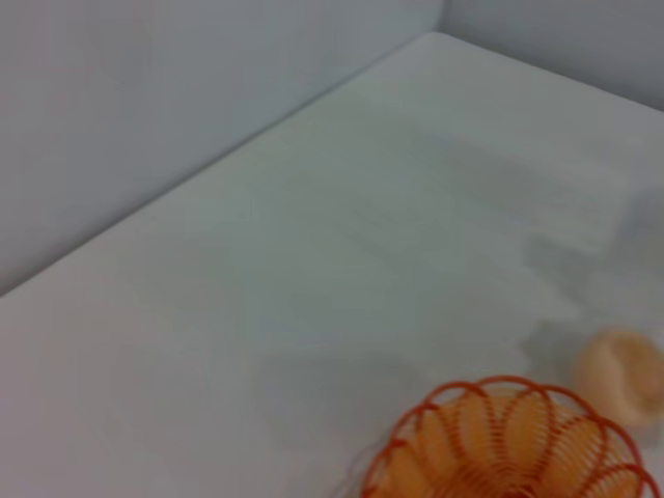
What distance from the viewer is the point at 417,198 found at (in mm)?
553

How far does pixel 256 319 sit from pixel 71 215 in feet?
0.46

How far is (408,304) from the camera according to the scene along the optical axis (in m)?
0.45

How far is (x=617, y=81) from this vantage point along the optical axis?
811 mm

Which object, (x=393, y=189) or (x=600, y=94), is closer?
(x=393, y=189)

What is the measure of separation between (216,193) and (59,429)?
229mm

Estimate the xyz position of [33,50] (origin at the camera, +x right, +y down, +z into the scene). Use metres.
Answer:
(-0.152, -0.105, 0.333)

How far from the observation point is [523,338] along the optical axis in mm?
444

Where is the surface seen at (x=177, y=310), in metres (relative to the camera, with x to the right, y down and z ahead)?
(-0.095, 0.038, 0.409)

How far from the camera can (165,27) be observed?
41.0cm

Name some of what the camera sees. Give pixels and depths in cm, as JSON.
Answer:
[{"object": "pastry", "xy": [619, 376], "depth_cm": 39.0}]

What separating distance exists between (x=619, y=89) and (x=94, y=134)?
2.228 ft

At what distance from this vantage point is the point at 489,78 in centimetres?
77.7

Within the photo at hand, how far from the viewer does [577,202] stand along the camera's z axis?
59.2cm

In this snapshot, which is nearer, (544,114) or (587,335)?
(587,335)

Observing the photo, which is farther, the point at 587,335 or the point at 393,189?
the point at 393,189

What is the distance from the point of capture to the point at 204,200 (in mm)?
499

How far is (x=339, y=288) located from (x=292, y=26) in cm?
24.3
